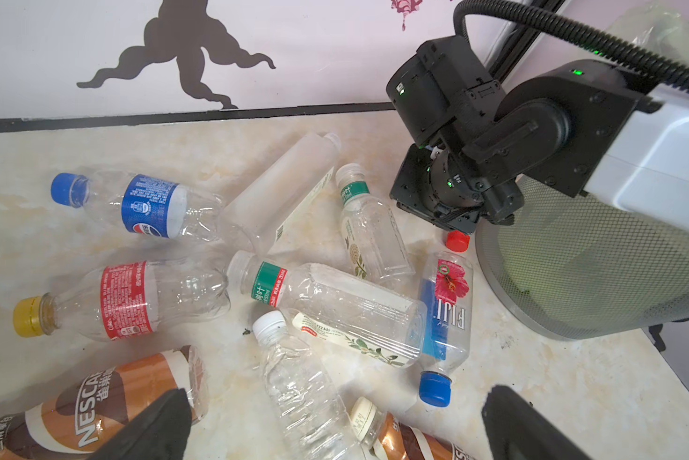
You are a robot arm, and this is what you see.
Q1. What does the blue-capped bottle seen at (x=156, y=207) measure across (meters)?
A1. 0.055 meters

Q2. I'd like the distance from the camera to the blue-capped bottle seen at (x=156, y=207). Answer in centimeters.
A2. 30.6 centimeters

